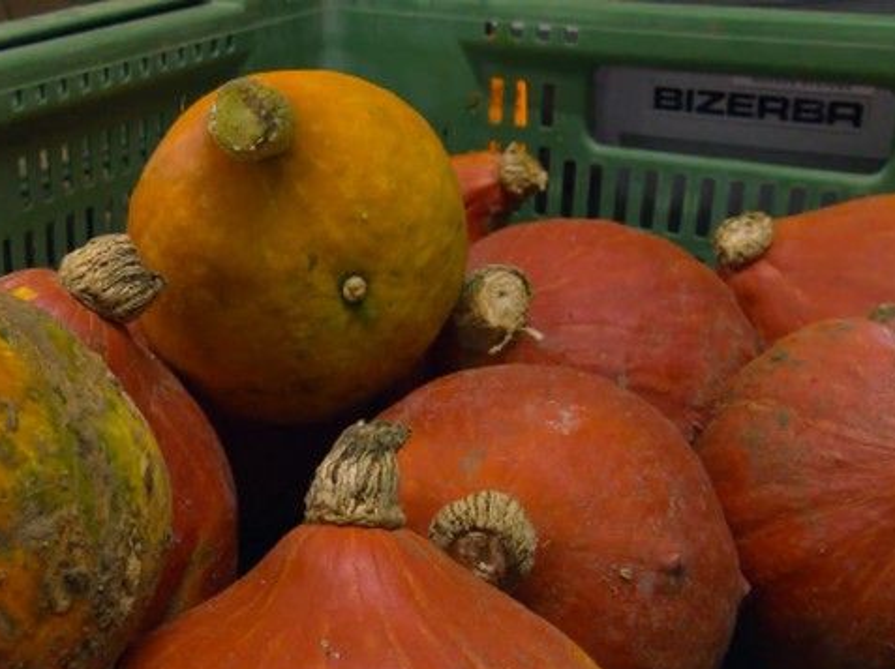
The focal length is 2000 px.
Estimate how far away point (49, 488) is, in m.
0.735
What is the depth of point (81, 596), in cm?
75.0
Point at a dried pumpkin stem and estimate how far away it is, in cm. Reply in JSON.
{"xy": [361, 478], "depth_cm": 83.1}
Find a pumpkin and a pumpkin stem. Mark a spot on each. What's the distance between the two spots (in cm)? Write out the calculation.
Pumpkin: pixel (160, 396), depth ~ 93.2 cm
Pumpkin stem: pixel (488, 536), depth ~ 86.2 cm
Difference in the image plane ~ 15.8 cm
Depth difference = 93.2 - 86.2 = 7.0 cm
Straight-line distance = sqrt(difference in the image plane**2 + depth difference**2) = sqrt(15.8**2 + 7.0**2) = 17.3 cm
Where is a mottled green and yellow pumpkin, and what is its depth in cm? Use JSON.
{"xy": [297, 242], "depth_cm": 91.5}
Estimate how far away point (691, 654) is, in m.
0.917
